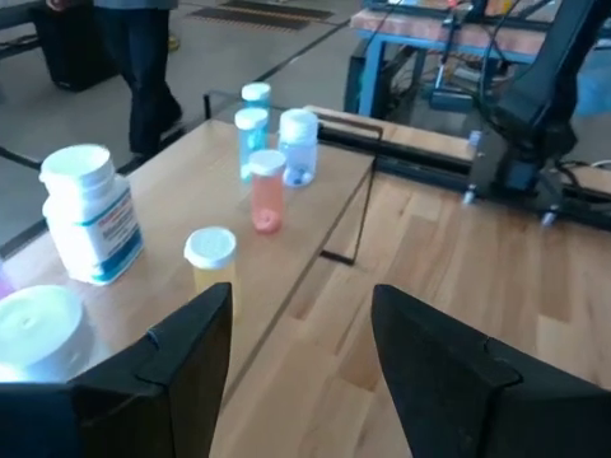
### Is the white bottle seen at (89, 215) narrow enough for fingers limited to a 9 cm opening? Return a boolean.
True

### Reply with right or left: which side of the white bottle seen at (89, 215) is the pink bottle seen at (267, 160) on in the image?
Right

### Pretend the robot grabs the yellow bottle seen at (211, 241) and brings it to the white bottle seen at (89, 215). Does the gripper carry it left or right in the frame?
Left

